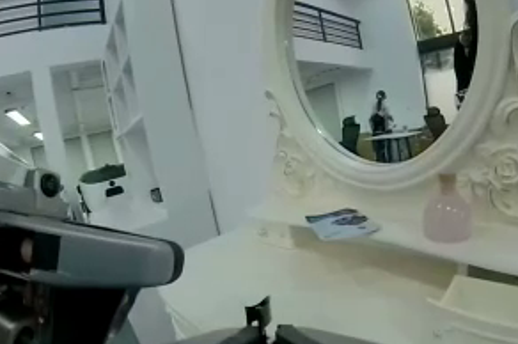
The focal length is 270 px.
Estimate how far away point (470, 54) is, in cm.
35.0
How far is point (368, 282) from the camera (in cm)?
46.9
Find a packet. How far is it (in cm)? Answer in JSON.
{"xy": [341, 220], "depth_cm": 53.8}
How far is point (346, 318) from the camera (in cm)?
39.2
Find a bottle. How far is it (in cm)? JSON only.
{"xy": [447, 206], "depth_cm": 36.9}
